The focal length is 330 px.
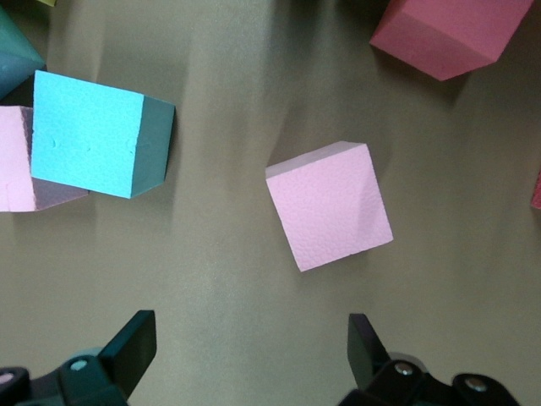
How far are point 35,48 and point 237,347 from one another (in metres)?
0.273

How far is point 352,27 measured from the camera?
0.736ft

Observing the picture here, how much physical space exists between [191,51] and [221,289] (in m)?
0.181

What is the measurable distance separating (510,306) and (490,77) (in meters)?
0.183

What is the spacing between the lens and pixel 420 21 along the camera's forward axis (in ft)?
0.554

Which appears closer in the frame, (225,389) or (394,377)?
(394,377)

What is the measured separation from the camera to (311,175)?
184 millimetres

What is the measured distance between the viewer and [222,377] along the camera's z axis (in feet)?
0.936

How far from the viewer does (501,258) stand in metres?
0.260

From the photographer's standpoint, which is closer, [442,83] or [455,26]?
[455,26]

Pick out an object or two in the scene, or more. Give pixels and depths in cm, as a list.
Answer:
- sky blue block (94, 144): 18.3 cm
- pink block (330, 205): 18.7 cm

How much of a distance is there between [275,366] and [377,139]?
0.207 meters

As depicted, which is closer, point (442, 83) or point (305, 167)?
point (305, 167)

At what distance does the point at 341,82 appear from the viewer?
0.761ft

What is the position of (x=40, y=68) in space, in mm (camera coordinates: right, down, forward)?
(-165, -98, 231)

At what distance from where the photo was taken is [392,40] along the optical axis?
0.205 meters

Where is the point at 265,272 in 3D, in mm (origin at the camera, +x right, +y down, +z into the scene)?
(-6, 53, 264)

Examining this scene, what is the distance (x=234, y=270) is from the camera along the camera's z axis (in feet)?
0.864
